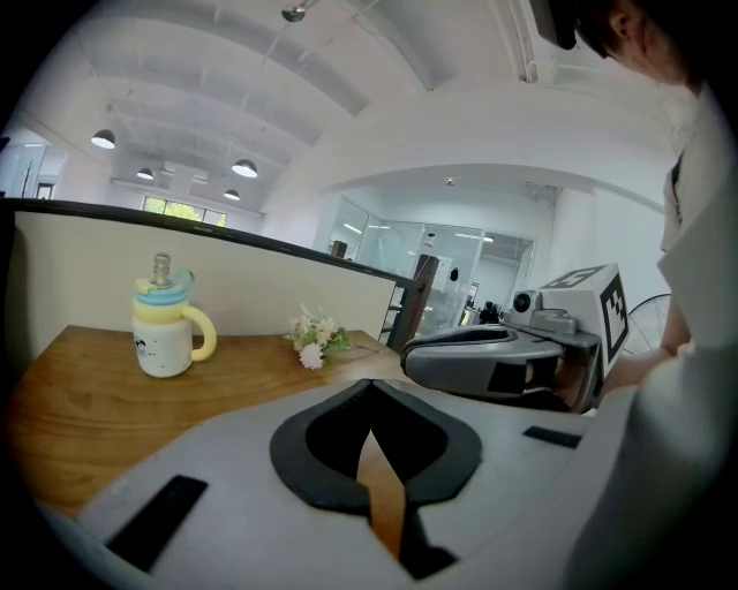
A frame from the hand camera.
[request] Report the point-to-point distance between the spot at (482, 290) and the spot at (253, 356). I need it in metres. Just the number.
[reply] 4.2
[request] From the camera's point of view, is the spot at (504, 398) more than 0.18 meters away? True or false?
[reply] false
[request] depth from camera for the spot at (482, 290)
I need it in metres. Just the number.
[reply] 3.5
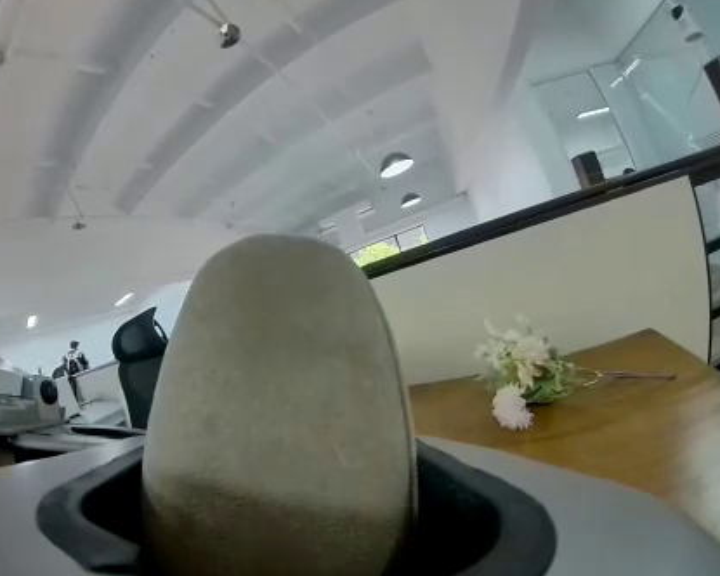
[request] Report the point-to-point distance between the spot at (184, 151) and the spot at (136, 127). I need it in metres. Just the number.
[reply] 0.9
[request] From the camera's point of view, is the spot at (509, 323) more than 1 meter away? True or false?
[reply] false
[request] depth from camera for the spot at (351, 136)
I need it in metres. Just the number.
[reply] 4.4
